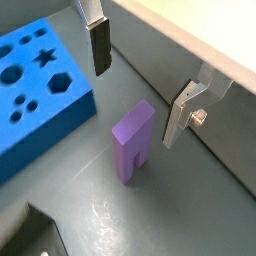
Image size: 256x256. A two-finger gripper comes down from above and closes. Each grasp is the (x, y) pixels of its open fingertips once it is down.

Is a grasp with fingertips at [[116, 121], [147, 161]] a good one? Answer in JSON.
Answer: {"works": true}

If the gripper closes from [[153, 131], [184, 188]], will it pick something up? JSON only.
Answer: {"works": false, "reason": "finger_hits_object"}

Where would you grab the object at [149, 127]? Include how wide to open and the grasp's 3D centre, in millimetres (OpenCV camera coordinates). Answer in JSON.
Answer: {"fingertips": [[119, 114], [146, 168]], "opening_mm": 69, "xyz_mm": [9, 11, 204]}

